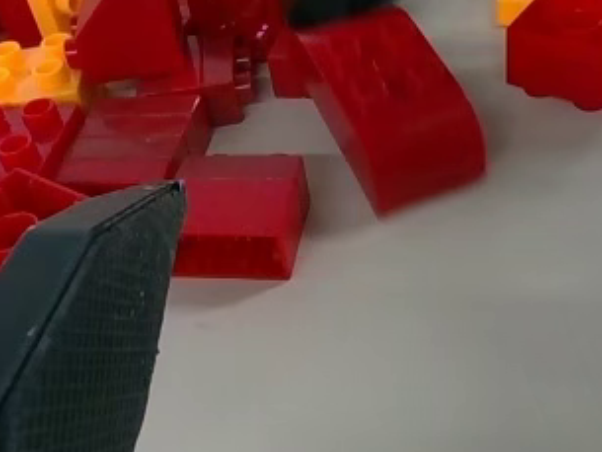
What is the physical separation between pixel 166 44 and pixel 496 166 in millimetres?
102

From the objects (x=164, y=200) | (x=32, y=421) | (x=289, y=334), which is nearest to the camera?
(x=32, y=421)

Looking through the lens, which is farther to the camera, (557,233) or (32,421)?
(557,233)

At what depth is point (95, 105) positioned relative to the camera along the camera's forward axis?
0.754 feet

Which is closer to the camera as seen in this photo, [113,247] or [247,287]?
[113,247]

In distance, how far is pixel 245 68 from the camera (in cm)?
24.3

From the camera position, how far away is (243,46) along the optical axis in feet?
0.805

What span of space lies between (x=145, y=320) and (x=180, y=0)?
188 mm

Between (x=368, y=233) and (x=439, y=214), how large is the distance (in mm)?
19

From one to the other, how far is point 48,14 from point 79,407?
0.658 ft

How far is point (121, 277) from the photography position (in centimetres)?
8.4

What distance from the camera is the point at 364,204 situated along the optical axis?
20.9 cm

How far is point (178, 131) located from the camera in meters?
0.212

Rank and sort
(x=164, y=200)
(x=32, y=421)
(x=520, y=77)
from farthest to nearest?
(x=520, y=77), (x=164, y=200), (x=32, y=421)

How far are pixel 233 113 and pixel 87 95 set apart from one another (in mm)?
43

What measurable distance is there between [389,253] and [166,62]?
0.092 m

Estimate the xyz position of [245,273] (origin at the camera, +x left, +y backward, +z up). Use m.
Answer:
(0.013, -0.197, -0.011)

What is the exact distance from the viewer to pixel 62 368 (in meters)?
0.070

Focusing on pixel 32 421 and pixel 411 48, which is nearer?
pixel 32 421

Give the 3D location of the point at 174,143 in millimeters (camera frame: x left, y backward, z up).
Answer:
(33, -208, 22)

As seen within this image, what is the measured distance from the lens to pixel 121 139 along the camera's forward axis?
21.3 centimetres

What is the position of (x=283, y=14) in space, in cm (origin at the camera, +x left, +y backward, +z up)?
(0.5, -23.9, 6.5)

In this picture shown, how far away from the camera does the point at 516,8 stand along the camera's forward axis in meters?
0.241
